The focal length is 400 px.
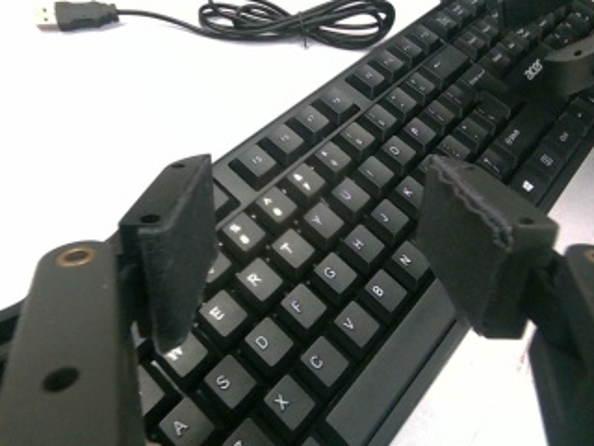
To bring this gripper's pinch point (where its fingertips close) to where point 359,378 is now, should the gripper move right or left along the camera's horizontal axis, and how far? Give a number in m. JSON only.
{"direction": "right", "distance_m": 0.019}

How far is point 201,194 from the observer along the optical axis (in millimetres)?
99

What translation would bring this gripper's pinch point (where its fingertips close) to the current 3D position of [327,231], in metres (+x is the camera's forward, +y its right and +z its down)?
(0.061, 0.009, 0.008)

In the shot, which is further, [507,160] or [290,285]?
[507,160]

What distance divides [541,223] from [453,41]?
0.211 meters

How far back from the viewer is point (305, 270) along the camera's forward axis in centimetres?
16.2

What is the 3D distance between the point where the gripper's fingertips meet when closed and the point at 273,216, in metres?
0.061

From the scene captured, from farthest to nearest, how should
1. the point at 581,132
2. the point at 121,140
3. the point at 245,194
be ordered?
the point at 581,132 > the point at 121,140 > the point at 245,194

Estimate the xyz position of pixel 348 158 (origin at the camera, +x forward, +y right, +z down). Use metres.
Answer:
(0.188, 0.024, -0.030)

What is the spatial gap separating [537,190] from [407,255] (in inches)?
3.27

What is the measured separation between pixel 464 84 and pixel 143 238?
0.686ft

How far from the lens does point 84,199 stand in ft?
0.601

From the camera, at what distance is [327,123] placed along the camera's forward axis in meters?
0.196

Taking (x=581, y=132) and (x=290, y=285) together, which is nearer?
(x=290, y=285)

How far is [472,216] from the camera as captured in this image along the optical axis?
0.088 m

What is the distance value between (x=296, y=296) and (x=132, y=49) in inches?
7.16

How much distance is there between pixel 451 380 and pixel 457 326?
0.078 feet

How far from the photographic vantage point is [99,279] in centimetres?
6.9

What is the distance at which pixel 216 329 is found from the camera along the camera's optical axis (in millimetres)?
143

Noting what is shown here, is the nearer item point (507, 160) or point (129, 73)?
point (507, 160)

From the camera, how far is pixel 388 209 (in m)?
0.179

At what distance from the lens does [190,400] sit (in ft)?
0.432

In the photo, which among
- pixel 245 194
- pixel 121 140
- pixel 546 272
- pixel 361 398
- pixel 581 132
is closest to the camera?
pixel 546 272

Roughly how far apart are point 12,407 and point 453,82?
0.238 metres

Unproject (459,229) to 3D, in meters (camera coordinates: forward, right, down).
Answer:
(0.094, 0.038, 0.002)

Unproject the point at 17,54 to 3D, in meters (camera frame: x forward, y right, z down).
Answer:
(0.221, -0.156, -0.094)

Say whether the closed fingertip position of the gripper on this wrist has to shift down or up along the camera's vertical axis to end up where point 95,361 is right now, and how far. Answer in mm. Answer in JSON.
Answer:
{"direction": "down", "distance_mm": 23}
